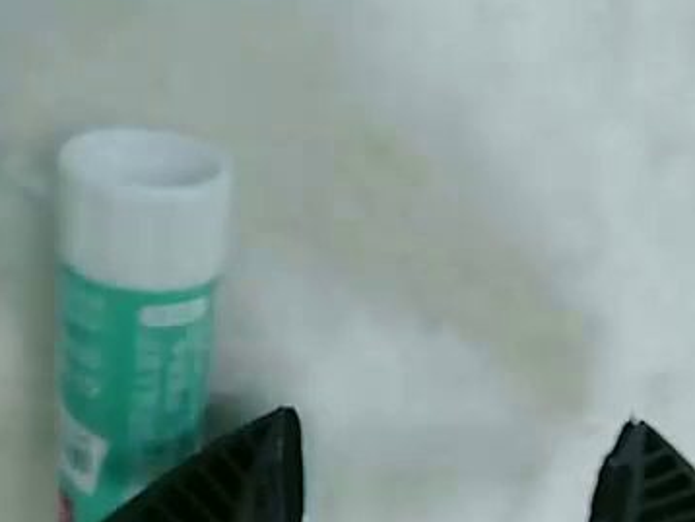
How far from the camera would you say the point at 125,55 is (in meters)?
0.125

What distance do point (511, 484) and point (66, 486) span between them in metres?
0.074

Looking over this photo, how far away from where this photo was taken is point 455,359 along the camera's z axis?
14.0 centimetres

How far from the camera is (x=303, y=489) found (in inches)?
5.58

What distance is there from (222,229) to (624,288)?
6.2 cm

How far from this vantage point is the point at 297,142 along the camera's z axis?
5.06 inches

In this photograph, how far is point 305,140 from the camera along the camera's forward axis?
12.8cm

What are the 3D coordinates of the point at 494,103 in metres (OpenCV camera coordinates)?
(0.021, -0.022, 0.125)

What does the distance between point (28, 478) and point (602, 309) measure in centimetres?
10.2

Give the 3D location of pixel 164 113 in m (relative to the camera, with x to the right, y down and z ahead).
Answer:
(-0.026, -0.021, 0.128)

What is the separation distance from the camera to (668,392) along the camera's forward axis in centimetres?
14.0

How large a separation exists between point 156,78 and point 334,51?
2.5 cm

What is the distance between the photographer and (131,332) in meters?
0.122

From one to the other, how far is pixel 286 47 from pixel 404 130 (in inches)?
0.79

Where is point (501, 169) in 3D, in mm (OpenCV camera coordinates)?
(22, -13, 129)

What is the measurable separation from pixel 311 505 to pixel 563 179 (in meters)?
0.071

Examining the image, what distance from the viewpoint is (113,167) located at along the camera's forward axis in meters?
0.123

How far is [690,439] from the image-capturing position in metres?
0.143
